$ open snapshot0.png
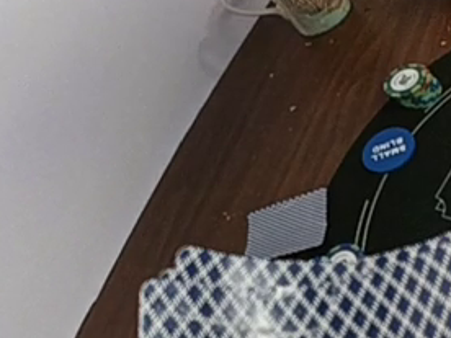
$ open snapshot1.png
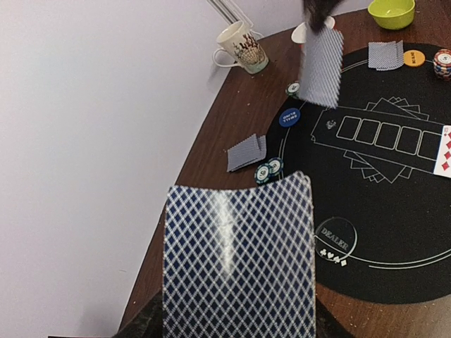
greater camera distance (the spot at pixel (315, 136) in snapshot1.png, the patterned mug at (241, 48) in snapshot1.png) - The patterned mug at (241, 48) in snapshot1.png
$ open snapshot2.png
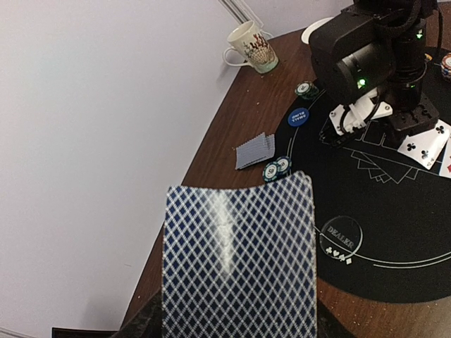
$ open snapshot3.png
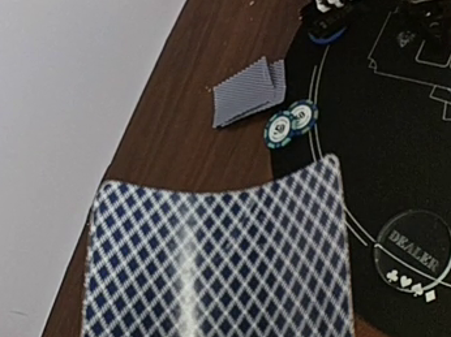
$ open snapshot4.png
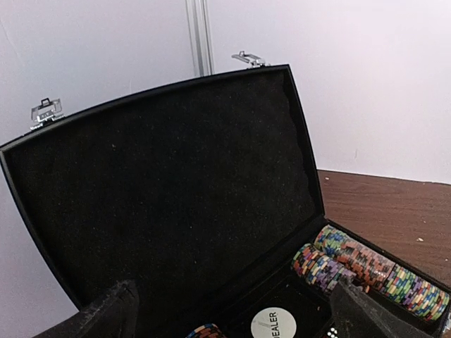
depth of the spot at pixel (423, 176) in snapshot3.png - 32.1 centimeters
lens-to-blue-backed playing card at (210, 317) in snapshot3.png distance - 8.4 centimeters
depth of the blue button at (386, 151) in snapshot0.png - 45.1 centimeters
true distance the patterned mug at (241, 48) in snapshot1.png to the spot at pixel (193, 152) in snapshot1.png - 31.4 centimeters
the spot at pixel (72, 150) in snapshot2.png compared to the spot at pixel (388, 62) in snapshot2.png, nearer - The spot at pixel (388, 62) in snapshot2.png
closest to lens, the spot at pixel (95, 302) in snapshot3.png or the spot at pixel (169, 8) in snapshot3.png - The spot at pixel (95, 302) in snapshot3.png
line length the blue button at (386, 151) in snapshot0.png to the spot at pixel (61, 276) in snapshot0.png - 37.0 centimeters
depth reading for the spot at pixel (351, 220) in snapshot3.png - 34.7 centimeters
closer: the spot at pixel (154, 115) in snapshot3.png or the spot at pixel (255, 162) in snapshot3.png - The spot at pixel (255, 162) in snapshot3.png
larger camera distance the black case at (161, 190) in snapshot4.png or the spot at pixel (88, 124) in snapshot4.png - The black case at (161, 190) in snapshot4.png
